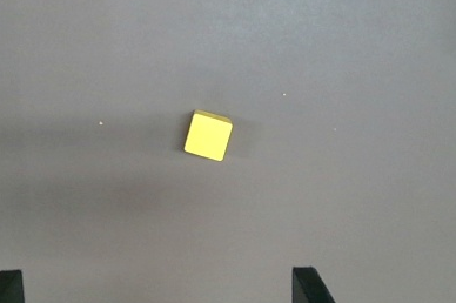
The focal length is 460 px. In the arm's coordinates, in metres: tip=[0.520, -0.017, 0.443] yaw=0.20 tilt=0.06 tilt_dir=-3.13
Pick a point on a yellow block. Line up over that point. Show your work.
Yellow block: pixel (210, 129)
Where the gripper would land: (196, 125)
Offset right in the picture ≈ 0.017 m
Offset up in the picture ≈ -0.006 m
Picture right, in the arm's axes = (cos(yaw), sin(yaw)) = (cos(0.20), sin(0.20)) = (0.980, 0.199)
Picture up, in the arm's axes = (-sin(yaw), cos(yaw)) = (-0.199, 0.980)
Move = offset right × picture right + offset up × picture up = 0.017 × (0.980, 0.199) + (-0.006) × (-0.199, 0.980) = (0.018, -0.002) m
Goal = tip + move = (0.520, -0.017) + (0.018, -0.002) = (0.538, -0.019) m
Distance to move = √(0.018² + (-0.002)²) = 0.018 m
Already lined up (within 0.02 m)? 0.018 < 0.02, so yes
